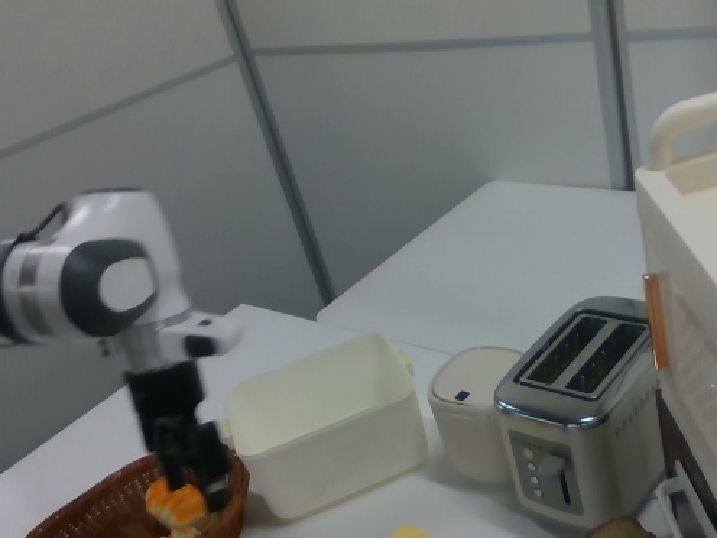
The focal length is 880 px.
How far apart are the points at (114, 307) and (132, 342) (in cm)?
8.9
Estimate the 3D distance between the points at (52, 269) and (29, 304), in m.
0.039
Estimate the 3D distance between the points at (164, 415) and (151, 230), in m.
0.192
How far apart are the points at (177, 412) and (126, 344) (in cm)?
8.8
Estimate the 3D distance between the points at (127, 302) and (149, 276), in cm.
4.1
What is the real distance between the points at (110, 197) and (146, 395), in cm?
20.4
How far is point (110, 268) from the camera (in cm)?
79.1
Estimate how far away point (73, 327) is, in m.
0.783
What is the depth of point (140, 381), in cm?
90.0
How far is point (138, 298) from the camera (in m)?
0.822
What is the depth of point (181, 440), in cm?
92.8
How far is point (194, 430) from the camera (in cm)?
90.1
